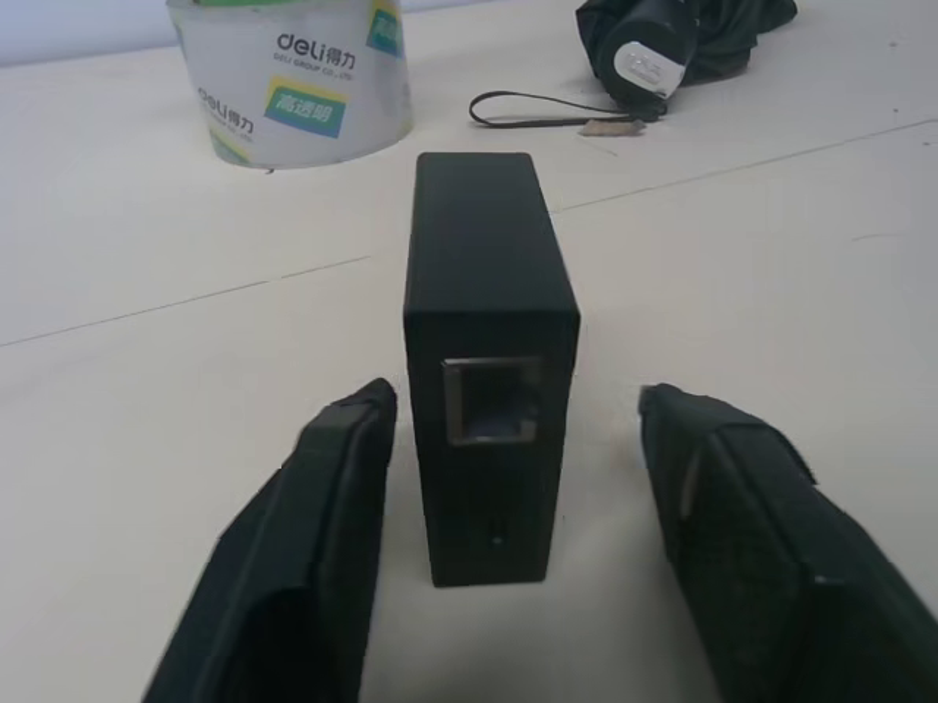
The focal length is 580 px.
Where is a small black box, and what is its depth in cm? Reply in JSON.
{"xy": [490, 306], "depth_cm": 7.1}
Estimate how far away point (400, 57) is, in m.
0.249
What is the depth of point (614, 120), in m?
0.254
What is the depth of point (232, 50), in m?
0.217
